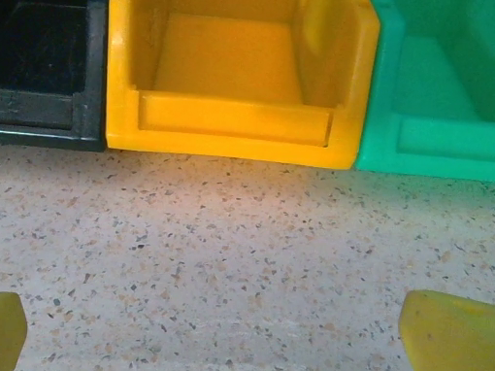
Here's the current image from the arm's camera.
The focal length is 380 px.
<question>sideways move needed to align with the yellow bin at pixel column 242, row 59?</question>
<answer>2.4 cm right or so.</answer>
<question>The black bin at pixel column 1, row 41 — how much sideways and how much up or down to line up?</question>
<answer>You'd go 15.0 cm left and 3.6 cm up.</answer>
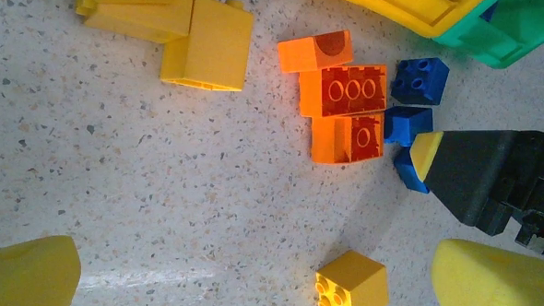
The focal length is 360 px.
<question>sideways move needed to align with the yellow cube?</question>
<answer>6.4 cm right or so.</answer>
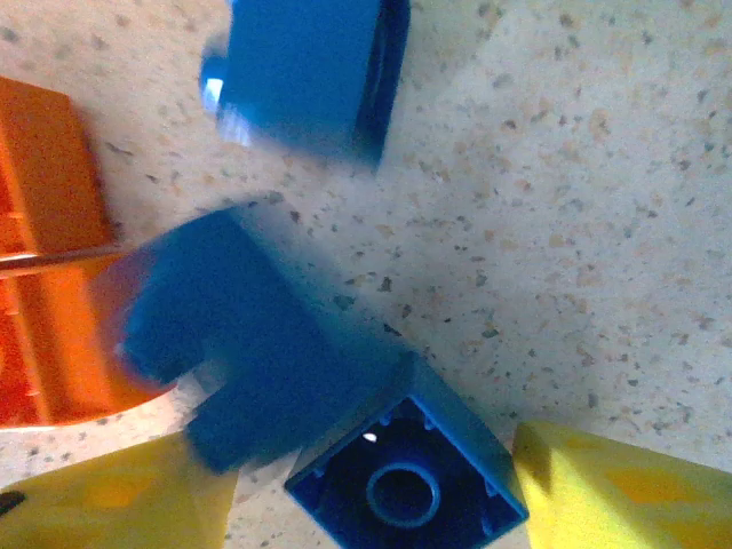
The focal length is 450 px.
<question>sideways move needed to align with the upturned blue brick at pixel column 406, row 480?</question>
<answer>0.6 cm right or so.</answer>
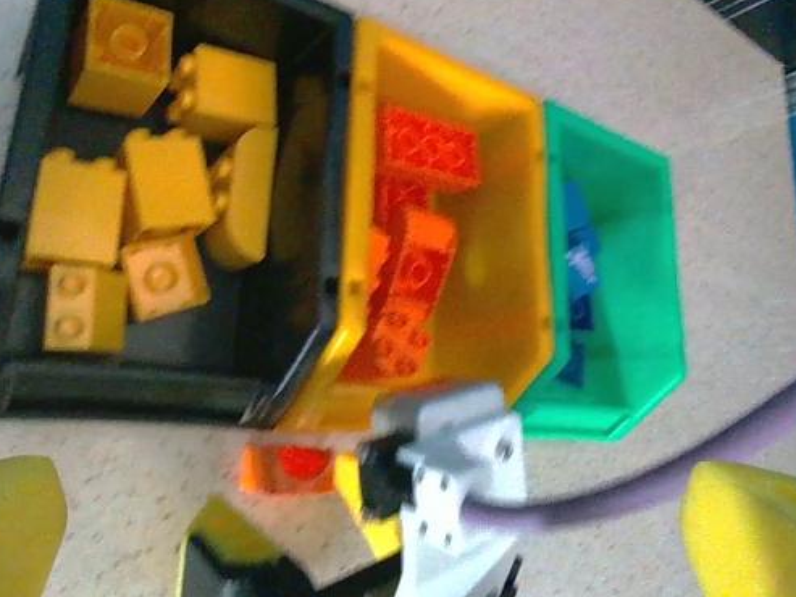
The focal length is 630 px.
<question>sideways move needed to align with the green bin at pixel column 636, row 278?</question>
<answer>16.8 cm right or so.</answer>
